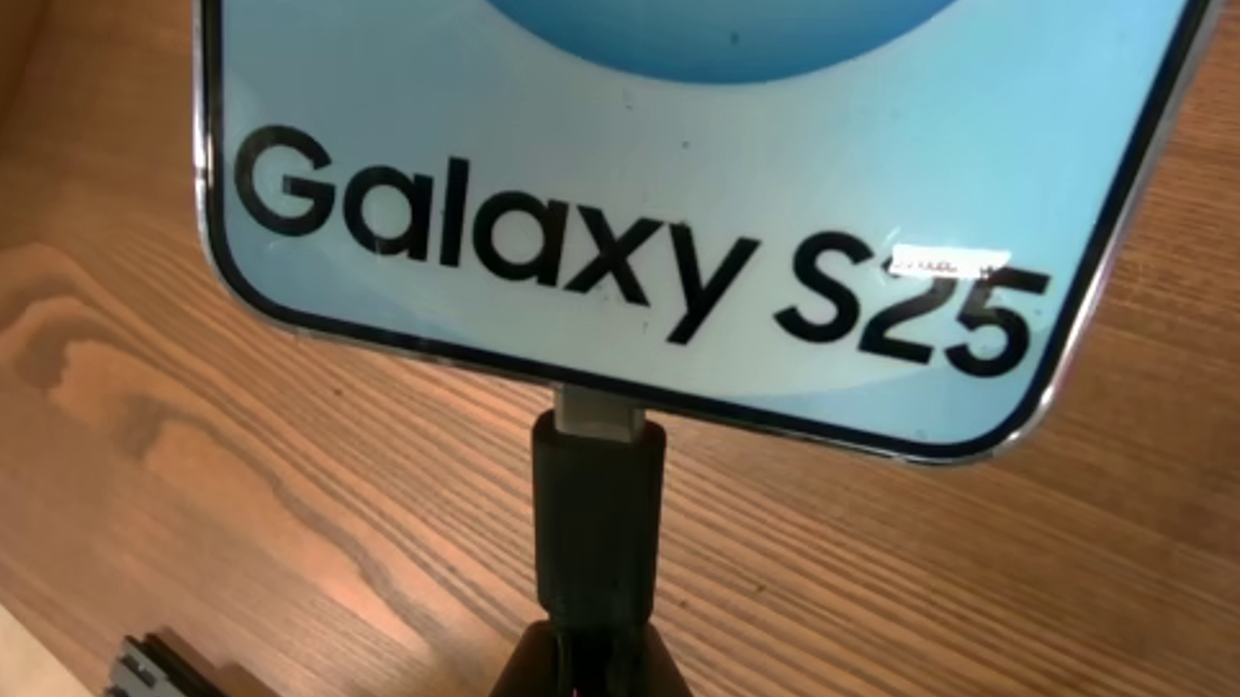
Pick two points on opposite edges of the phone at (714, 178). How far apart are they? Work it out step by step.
Actual size ≈ 7.1 cm
Opposite edges: (199, 178), (1146, 178)
Apparent size = 1146 - 199 = 947 px
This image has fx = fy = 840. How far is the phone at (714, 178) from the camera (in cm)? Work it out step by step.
Depth = focal length · actual size / apparent size = 840 · 7.1 / 947 = 6.3 cm
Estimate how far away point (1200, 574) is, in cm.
28.3
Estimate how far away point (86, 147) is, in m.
0.635
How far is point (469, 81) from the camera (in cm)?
6.3
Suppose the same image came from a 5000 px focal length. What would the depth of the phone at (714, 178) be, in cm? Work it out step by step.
Depth = focal length · actual size / apparent size = 5000 · 7.1 / 947 = 37.5 cm
